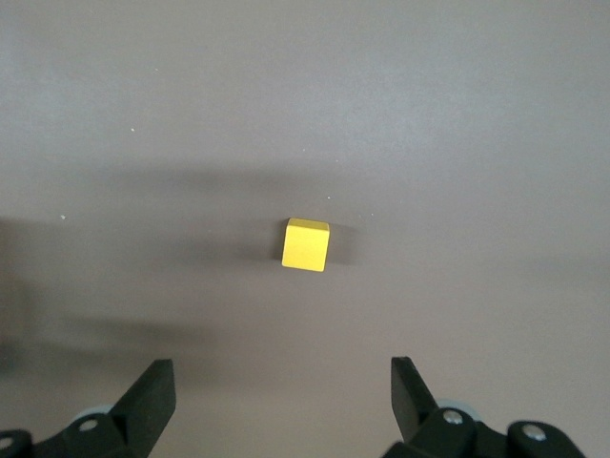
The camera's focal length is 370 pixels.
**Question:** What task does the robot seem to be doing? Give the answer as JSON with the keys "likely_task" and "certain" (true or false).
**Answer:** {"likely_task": "approaching the small yellow cube, probably to pick it up", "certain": false}

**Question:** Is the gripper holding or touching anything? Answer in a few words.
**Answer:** No, nothing

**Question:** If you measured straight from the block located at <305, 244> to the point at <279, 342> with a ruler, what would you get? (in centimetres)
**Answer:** 16.3

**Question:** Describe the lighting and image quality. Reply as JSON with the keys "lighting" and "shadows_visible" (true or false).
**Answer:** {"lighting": "soft and somewhat dim, with a faint sheen on the surface", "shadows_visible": true}

